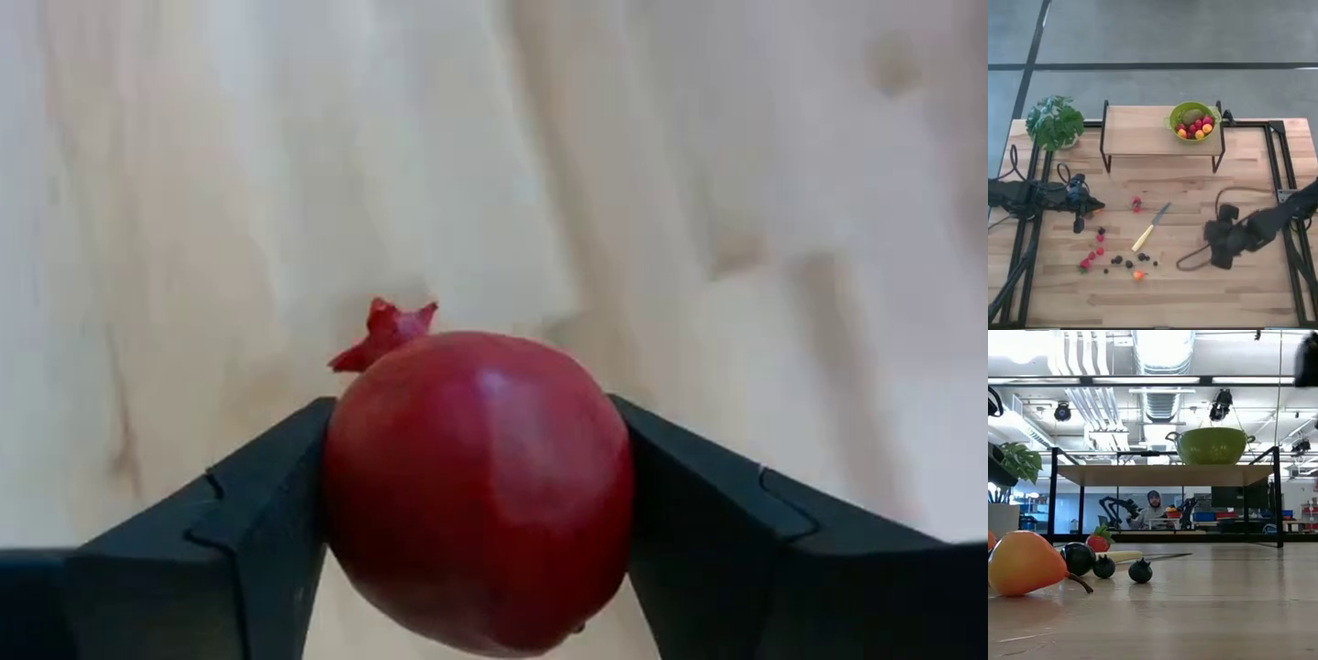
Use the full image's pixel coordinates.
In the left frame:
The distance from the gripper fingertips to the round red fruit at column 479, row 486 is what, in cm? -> 3.4 cm
